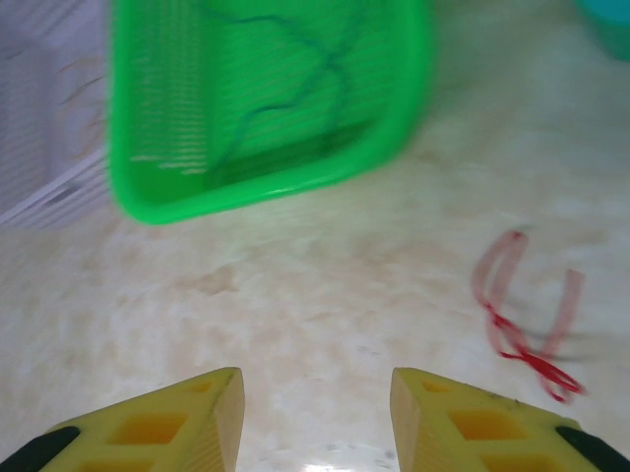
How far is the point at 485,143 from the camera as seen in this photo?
269mm

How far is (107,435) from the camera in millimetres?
63

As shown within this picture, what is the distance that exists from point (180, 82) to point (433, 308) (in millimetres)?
310

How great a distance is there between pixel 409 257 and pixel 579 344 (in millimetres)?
115

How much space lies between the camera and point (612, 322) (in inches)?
8.67

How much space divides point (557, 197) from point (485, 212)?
43 millimetres

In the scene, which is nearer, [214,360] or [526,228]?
[526,228]

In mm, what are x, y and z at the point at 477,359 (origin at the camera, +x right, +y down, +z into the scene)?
(106, 78, 252)

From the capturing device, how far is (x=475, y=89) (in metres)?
0.277

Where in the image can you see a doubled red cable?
(507, 334)

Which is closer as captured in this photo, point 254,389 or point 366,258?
point 366,258

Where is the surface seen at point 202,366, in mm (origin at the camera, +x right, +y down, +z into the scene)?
(-107, 119, 365)

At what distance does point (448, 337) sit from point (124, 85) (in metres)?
0.332

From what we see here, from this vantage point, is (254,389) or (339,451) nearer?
(339,451)

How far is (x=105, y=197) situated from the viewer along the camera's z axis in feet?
1.506

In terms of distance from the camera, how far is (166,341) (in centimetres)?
39.3

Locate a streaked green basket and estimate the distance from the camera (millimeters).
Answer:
[266, 98], 369 millimeters

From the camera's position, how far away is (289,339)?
0.323 meters

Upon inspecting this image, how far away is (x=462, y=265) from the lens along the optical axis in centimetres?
26.5
